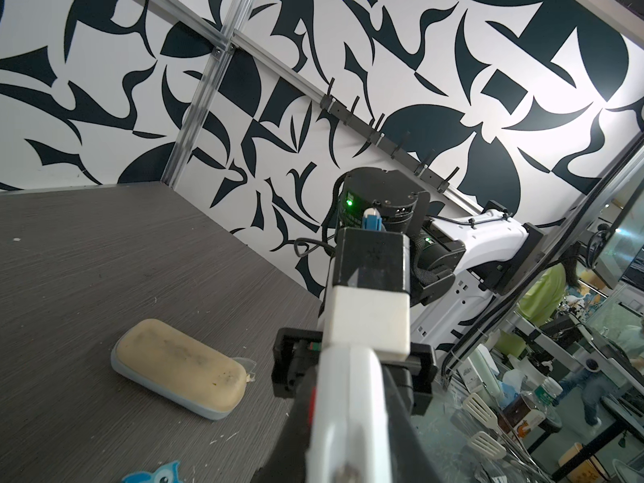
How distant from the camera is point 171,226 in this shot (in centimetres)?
69.7

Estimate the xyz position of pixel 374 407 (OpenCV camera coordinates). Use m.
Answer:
(0.013, 0.037, 0.065)

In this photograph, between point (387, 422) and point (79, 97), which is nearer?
point (387, 422)

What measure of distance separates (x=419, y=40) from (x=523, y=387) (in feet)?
3.761

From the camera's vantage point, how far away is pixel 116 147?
68.8 centimetres

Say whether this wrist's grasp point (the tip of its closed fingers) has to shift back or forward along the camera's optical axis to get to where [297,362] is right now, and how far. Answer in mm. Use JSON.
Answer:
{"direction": "forward", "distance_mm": 67}

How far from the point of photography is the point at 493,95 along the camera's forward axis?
0.625m

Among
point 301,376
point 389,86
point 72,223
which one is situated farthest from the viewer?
point 389,86

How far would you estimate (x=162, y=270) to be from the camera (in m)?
0.570

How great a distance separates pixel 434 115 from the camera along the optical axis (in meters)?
0.669

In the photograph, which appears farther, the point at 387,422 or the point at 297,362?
the point at 297,362

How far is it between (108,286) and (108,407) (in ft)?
0.640

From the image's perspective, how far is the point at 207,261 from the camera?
66.4 cm

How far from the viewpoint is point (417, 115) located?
2.226 feet

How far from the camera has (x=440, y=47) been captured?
631mm

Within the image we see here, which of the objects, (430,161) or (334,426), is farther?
(430,161)

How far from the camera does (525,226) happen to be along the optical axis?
0.370 metres

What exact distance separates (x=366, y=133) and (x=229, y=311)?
51.8 cm

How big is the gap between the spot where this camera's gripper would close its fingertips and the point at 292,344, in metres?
0.081

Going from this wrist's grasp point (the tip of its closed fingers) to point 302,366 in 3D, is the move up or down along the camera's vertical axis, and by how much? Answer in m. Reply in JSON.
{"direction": "down", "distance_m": 0.020}

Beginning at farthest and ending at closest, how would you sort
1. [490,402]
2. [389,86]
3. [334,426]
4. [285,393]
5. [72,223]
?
[490,402]
[389,86]
[72,223]
[285,393]
[334,426]

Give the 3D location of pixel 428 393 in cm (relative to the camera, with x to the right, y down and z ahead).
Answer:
(7.2, 9.4, 17.7)

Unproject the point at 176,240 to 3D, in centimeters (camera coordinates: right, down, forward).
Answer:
(-33.5, -0.4, 66.2)

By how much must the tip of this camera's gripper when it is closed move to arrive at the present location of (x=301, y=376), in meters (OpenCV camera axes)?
(-0.018, 0.025, 0.064)

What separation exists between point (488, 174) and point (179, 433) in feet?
2.595

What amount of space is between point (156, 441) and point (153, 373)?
0.235 feet

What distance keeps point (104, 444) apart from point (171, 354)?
0.323 ft
